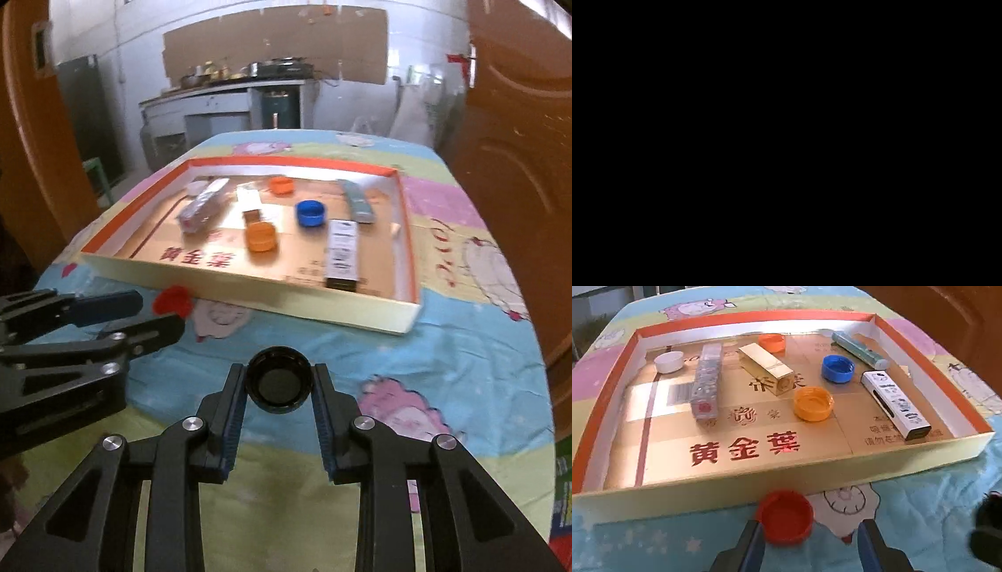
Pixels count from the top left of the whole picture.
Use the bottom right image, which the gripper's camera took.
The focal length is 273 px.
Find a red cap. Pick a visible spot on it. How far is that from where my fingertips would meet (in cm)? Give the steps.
Where the fingertips would meet: pixel (813, 527), depth ≈ 13.1 cm
Red cap: pixel (785, 518), depth ≈ 14.5 cm
Forward = object depth - fingertip depth = 14.5 - 13.1 = 1.4 cm
Right of the fingertips ≈ -1.5 cm
Down from the fingertips ≈ -0.1 cm
Straight-line distance = sqrt(forward^2 + right^2 + down^2) = sqrt(1.4^2 + (-1.5)^2 + (-0.1)^2) = 2.1 cm
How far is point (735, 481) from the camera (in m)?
0.133
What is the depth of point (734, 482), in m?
0.133
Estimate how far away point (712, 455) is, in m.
0.173
